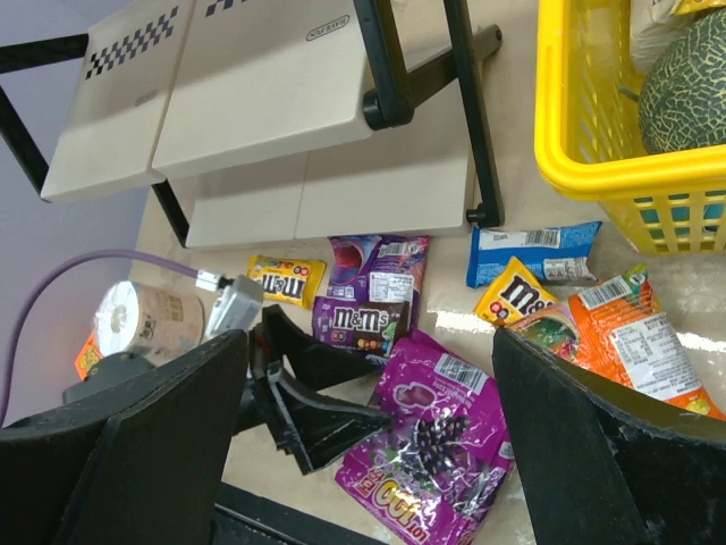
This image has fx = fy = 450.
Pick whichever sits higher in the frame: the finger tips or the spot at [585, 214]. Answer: the spot at [585, 214]
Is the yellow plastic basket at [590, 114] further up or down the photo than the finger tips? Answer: up
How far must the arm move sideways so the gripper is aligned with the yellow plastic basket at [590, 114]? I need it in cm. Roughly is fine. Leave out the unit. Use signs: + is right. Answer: 12
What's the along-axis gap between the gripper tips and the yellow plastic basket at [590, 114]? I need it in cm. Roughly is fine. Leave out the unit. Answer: 15
